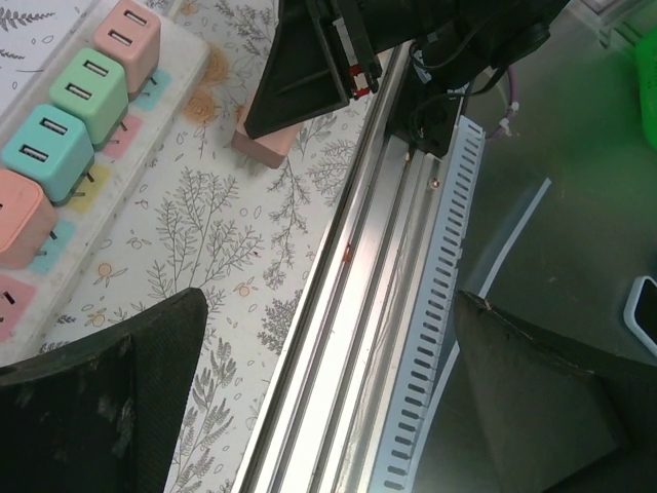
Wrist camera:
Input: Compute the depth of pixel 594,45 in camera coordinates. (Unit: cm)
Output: 57.7
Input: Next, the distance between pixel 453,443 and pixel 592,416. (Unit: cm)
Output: 32.2
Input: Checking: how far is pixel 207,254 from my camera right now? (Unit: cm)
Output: 30.2
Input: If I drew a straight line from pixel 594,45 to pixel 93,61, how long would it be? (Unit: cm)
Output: 65.7
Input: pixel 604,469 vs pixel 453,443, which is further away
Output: pixel 453,443
